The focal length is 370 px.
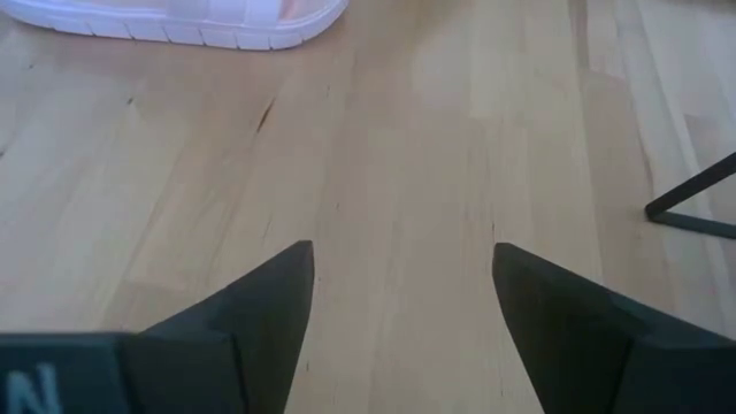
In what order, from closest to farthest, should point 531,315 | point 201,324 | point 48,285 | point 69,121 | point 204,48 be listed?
point 201,324 → point 531,315 → point 48,285 → point 69,121 → point 204,48

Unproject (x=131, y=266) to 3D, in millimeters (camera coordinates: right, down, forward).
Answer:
(-131, 34, 205)

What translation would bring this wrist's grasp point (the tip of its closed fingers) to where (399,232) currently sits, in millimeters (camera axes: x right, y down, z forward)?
(9, -1, 126)

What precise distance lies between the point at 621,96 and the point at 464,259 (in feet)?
0.72

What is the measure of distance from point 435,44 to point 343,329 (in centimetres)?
24.1

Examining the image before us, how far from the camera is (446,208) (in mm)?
247

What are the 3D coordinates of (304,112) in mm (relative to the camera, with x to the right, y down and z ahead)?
(-45, -66, 264)

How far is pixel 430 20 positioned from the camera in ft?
1.07

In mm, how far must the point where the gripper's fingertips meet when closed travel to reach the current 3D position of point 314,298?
115

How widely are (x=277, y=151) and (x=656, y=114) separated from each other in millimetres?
314

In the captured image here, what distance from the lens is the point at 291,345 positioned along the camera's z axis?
9.0cm

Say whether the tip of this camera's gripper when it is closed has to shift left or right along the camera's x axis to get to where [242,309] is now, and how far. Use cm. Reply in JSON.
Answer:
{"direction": "left", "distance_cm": 3.3}

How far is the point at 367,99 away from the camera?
0.910ft

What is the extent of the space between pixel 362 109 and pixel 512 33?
16.9cm

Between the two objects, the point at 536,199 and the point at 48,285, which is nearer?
the point at 48,285

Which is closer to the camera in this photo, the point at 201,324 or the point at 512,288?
the point at 201,324

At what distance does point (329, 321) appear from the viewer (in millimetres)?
207

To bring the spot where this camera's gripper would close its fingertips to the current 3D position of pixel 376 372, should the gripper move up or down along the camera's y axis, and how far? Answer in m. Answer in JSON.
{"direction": "down", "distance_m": 0.071}

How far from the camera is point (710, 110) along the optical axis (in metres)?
0.32

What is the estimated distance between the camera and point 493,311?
0.729ft

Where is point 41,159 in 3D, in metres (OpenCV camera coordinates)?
(-0.199, -0.028, 0.224)

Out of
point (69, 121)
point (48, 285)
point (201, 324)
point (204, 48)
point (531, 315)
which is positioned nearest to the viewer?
point (201, 324)

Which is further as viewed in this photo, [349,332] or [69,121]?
[69,121]

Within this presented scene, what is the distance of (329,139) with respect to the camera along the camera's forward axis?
257mm

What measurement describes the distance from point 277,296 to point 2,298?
0.670 feet

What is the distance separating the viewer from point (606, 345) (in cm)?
6.3

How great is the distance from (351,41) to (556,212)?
0.667ft
